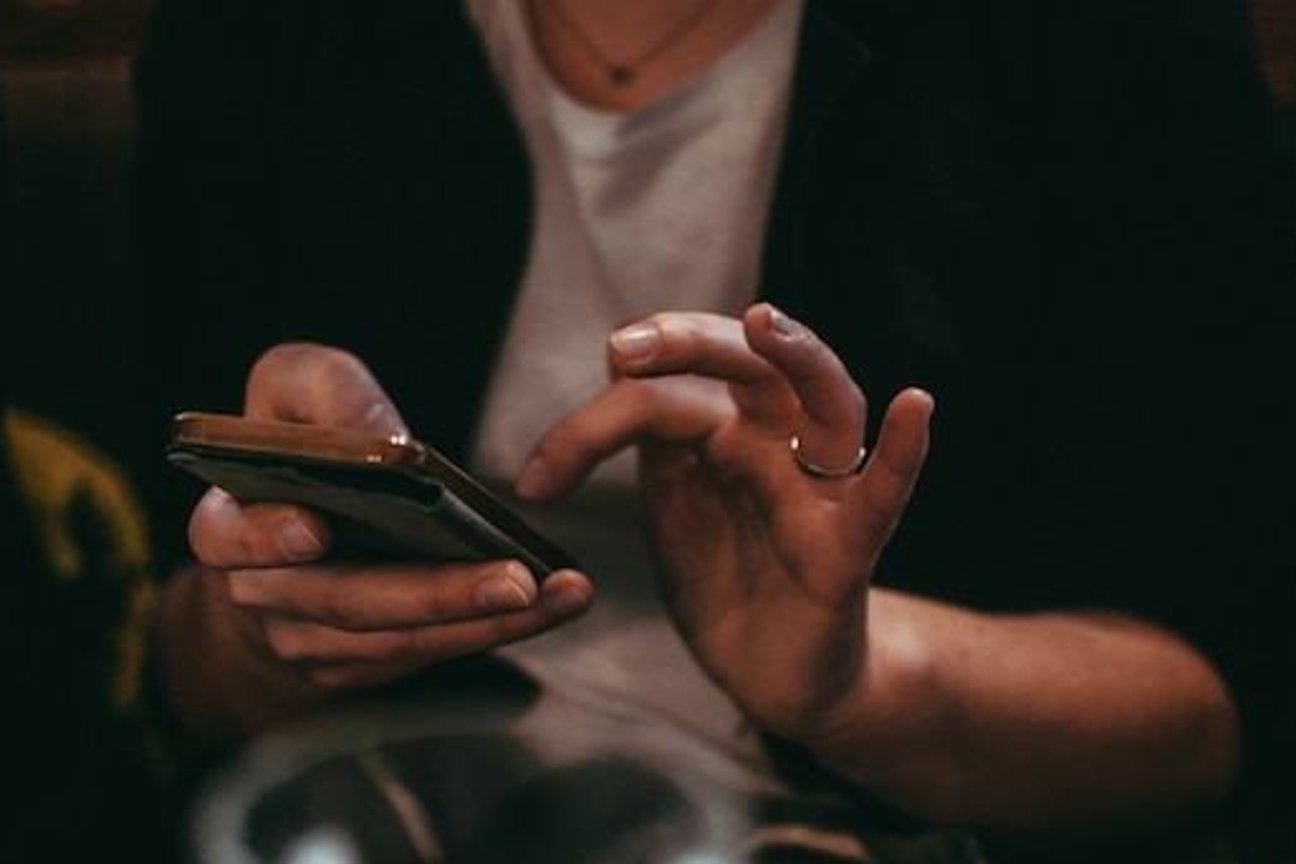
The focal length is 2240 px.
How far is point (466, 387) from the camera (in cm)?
92.7
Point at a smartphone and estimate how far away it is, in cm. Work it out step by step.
Pixel: (360, 488)
Edge pixels: (173, 428), (572, 559)
Span in pixels = sqrt((572 - 173)**2 + (559 - 428)**2) = 420 px
Actual span ~ 12.5 cm
Depth = focal length * actual span / span in pixels = 2240 * 12.5 / 420 = 66.7 cm
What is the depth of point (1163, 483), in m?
0.88
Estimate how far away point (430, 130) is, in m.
0.92
